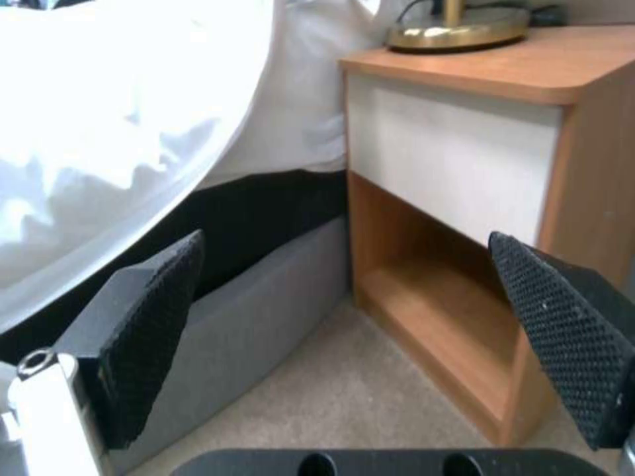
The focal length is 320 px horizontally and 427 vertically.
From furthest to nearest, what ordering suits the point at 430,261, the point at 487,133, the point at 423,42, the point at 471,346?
1. the point at 430,261
2. the point at 471,346
3. the point at 423,42
4. the point at 487,133

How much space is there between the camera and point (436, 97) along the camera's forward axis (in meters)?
0.401

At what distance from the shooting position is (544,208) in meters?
0.328

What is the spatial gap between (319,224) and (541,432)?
18.93 inches

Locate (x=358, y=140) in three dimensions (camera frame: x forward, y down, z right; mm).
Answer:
(572, -129, 72)

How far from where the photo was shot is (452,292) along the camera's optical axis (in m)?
0.696

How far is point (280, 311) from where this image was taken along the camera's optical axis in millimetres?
641

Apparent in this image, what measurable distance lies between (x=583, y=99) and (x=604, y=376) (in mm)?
287

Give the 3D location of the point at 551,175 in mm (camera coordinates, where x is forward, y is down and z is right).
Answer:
(312, -45, 230)

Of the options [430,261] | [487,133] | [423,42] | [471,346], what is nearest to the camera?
[487,133]

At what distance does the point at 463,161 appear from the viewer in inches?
15.46

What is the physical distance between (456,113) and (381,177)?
0.577 feet

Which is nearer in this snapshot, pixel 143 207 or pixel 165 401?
pixel 143 207

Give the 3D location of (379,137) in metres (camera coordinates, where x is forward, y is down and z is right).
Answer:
(0.519, -0.121, 0.100)

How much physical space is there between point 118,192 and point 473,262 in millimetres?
722

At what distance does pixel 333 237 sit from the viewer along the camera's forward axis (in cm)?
68.2

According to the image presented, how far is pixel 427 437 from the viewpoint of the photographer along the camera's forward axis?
557 millimetres

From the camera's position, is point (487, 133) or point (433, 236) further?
point (433, 236)

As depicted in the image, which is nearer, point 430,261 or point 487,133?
point 487,133

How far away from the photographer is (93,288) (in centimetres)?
43.6

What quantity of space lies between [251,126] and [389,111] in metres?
0.212

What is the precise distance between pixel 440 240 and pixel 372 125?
0.415m

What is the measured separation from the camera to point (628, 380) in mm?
69
